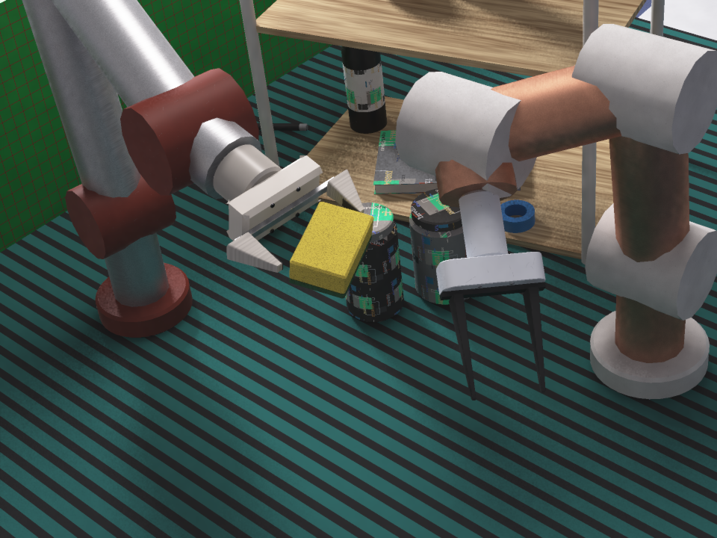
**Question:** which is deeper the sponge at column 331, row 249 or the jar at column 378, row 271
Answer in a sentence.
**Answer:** My answer is the jar.

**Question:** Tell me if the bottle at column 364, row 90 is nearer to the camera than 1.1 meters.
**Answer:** No.

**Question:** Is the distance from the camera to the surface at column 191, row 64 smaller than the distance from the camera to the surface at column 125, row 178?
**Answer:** No.

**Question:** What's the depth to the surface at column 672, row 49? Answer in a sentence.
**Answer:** Its depth is about 1.34 meters.

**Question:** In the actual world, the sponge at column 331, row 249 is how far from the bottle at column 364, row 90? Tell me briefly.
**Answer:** Roughly 0.84 meters.

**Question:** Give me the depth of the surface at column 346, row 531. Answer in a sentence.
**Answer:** The surface at column 346, row 531 sits about 1.49 meters away.

